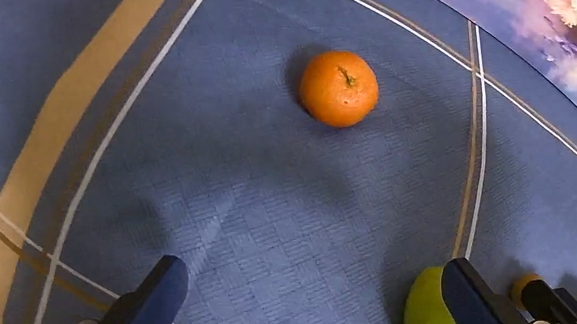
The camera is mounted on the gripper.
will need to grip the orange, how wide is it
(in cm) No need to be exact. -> 4 cm.
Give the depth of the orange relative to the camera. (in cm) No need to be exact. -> 15 cm.
